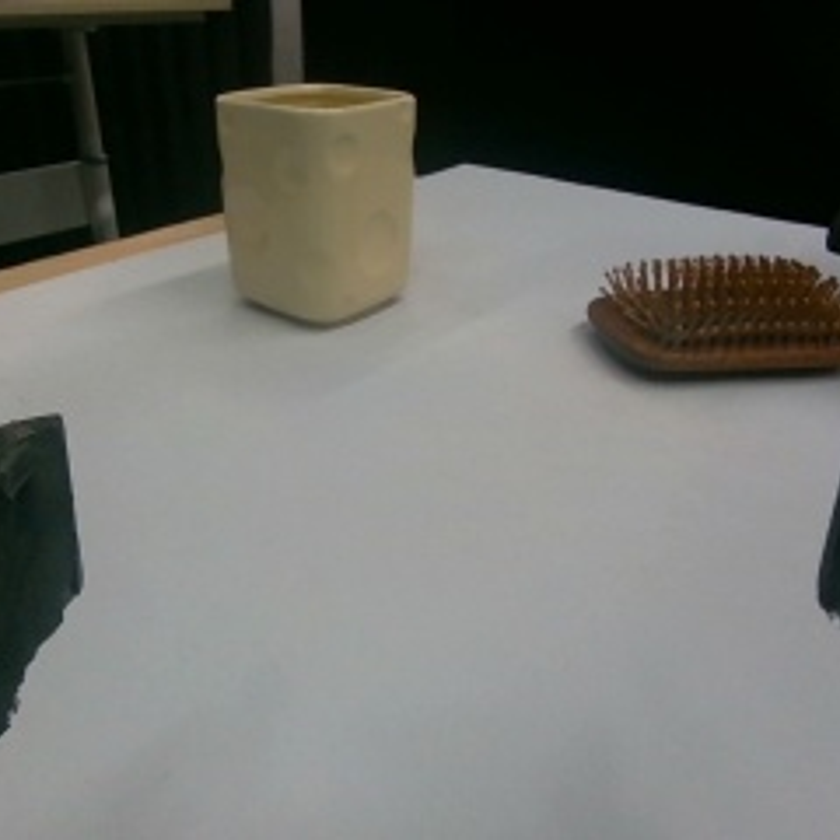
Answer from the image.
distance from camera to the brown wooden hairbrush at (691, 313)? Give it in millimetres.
361mm or so.
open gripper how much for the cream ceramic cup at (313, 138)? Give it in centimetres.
The cream ceramic cup at (313, 138): about 9.7cm.
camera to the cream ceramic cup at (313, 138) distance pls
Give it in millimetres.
About 349mm from the camera.
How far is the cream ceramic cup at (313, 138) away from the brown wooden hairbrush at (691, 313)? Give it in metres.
It's about 0.196m.
